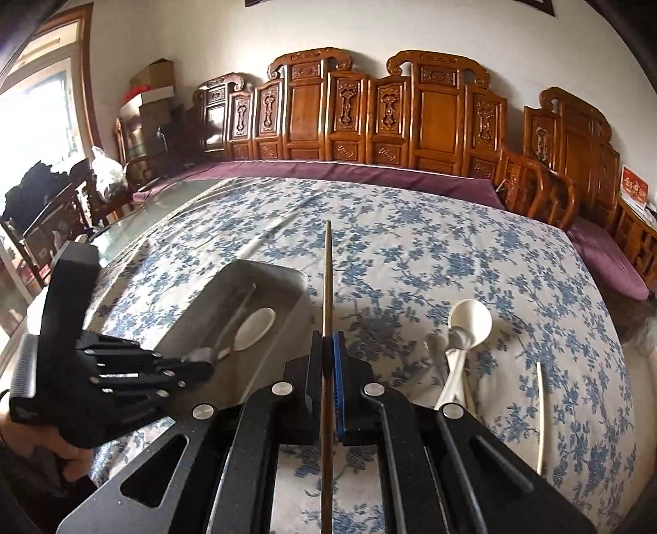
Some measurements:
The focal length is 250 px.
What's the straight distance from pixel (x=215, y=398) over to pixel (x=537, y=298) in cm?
46.9 cm.
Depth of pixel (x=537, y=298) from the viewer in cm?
30.0 cm.
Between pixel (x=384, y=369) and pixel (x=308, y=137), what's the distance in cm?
132.7 cm.
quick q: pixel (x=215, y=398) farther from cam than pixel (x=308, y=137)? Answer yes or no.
No.
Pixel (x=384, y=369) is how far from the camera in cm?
25.1 cm.
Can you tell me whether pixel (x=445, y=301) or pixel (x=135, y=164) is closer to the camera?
Pixel (x=445, y=301).
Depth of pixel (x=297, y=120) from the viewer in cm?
122.2 cm.
